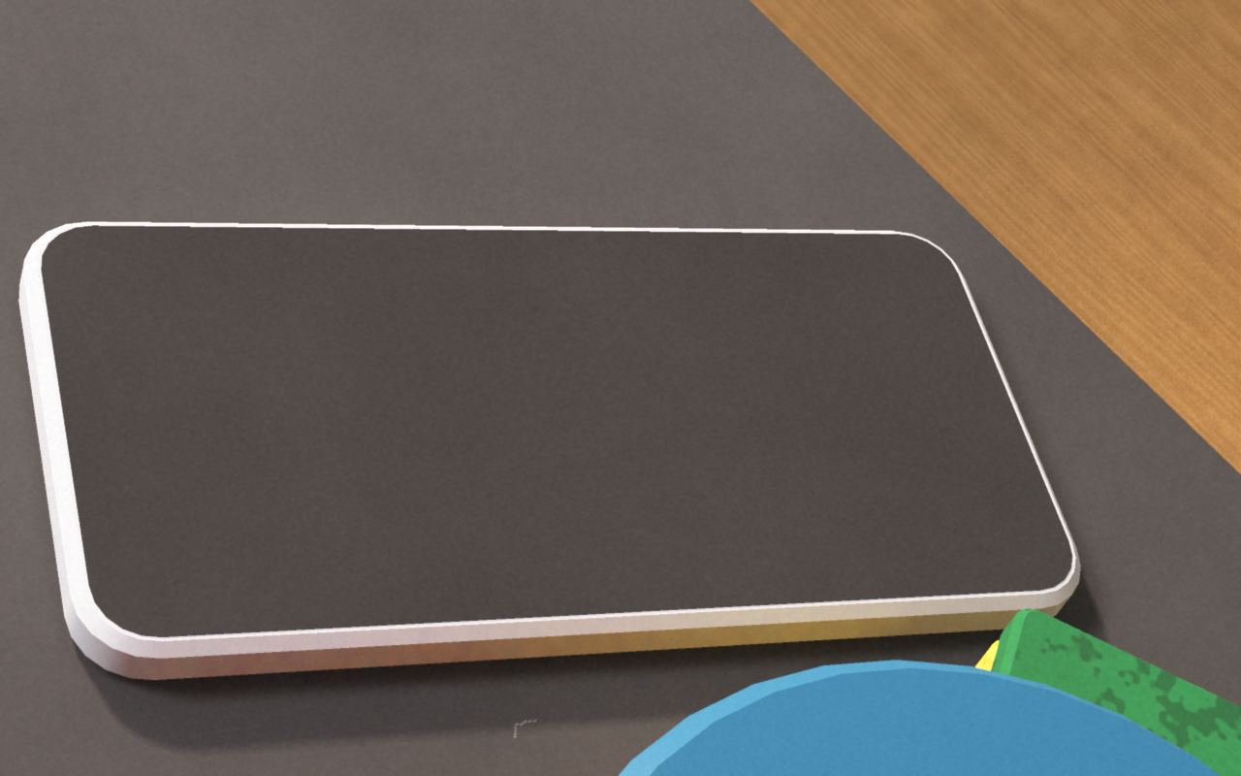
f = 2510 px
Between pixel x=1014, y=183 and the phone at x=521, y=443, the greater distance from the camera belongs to pixel x=1014, y=183.
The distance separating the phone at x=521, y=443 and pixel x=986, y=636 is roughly 7.2cm.
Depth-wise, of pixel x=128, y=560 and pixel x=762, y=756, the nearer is pixel x=762, y=756.
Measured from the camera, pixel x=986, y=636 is 35.1cm away.
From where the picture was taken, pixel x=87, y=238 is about 33.5cm away.
